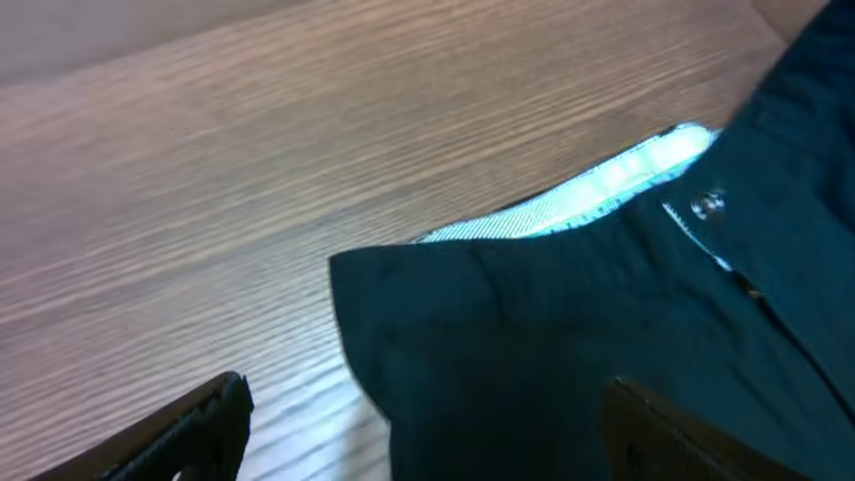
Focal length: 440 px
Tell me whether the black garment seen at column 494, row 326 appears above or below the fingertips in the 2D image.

Above.

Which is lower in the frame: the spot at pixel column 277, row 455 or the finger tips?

The spot at pixel column 277, row 455.

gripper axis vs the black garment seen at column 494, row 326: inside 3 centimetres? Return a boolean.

False

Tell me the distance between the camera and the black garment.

Roughly 21.0 centimetres.

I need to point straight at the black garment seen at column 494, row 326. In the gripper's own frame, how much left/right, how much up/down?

Right by 3.4 centimetres, then down by 5.5 centimetres.

